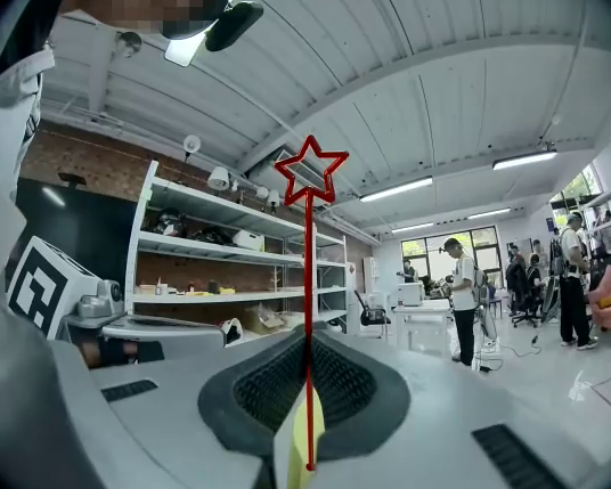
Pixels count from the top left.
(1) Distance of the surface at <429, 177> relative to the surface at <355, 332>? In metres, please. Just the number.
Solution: 3.33
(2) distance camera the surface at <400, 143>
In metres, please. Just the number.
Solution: 2.15
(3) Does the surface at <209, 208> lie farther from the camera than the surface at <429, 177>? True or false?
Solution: False
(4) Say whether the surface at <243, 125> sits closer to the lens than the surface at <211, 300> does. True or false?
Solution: False
